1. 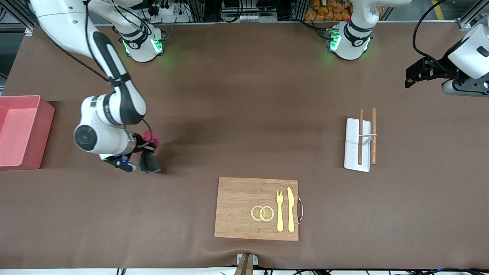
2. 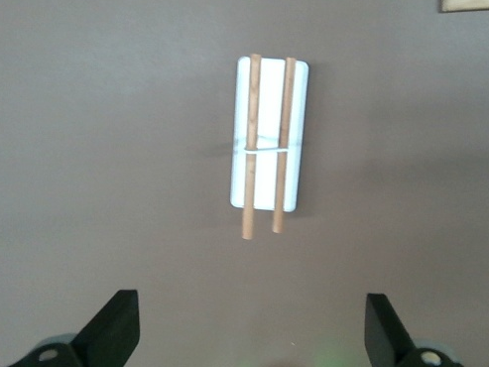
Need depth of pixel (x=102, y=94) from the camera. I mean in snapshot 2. About 626 millimeters
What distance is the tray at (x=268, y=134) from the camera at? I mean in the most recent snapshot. About 567 millimeters
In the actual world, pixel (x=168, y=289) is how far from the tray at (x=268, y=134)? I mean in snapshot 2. About 344 millimeters
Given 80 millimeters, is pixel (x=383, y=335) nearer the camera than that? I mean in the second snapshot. No
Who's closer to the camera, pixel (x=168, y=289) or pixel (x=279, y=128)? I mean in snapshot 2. Pixel (x=279, y=128)
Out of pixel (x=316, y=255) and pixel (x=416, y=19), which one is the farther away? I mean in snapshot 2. Pixel (x=316, y=255)
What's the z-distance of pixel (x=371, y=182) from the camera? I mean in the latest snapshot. About 615 millimeters
